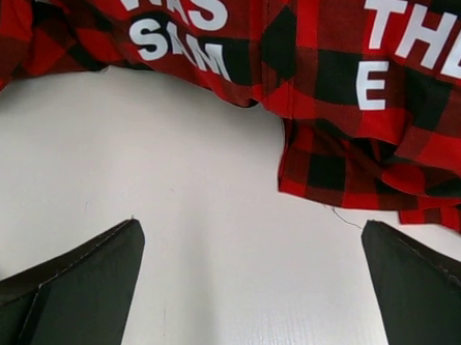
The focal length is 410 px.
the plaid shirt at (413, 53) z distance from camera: 28.4 centimetres
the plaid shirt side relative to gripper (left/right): Right
